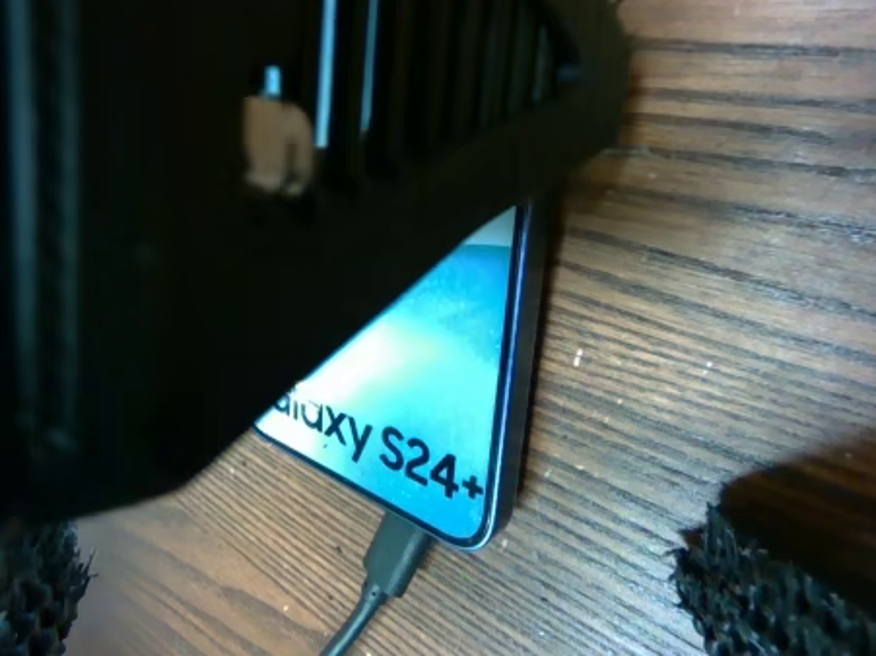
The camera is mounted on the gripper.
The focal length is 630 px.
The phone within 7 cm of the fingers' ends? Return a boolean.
True
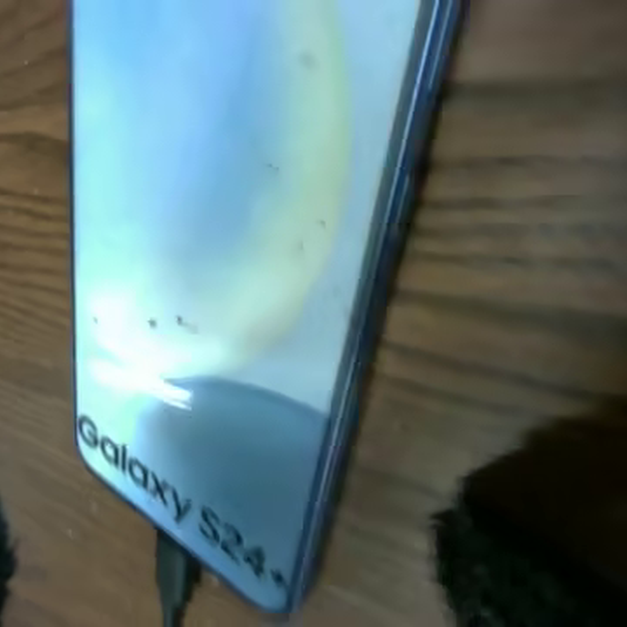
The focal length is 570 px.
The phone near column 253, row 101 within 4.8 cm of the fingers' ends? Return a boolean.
False
